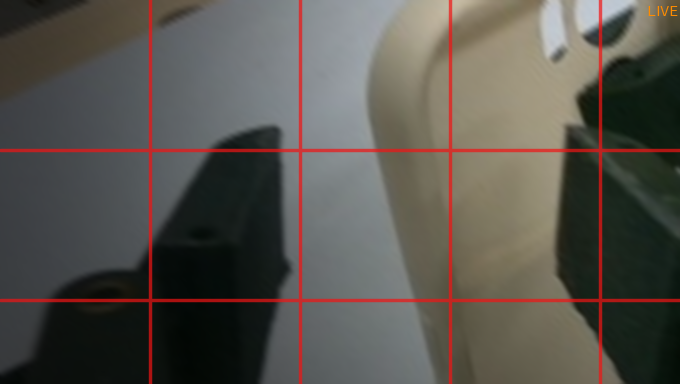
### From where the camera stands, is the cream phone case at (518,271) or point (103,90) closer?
The cream phone case at (518,271)

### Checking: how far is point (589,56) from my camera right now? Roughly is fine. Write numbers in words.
Twelve centimetres

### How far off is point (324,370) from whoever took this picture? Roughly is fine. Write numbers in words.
Twenty-eight centimetres

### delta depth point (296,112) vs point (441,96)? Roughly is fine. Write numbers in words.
Twenty-nine centimetres

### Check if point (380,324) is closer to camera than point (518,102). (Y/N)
N

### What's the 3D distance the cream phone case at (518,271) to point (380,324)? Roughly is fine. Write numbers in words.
Seventeen centimetres

